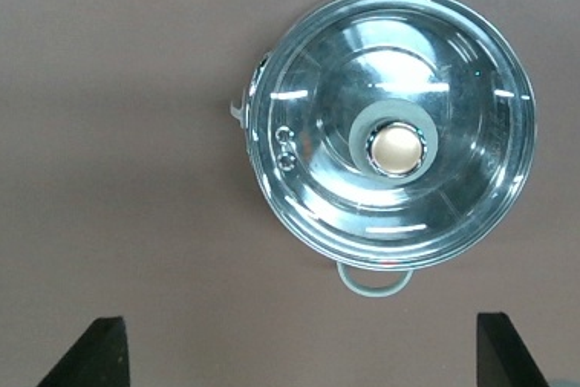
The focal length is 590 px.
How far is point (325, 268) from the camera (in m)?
0.652
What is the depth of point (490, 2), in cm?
60.3
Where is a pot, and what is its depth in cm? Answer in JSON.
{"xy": [392, 147], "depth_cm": 44.4}
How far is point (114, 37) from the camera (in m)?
0.611
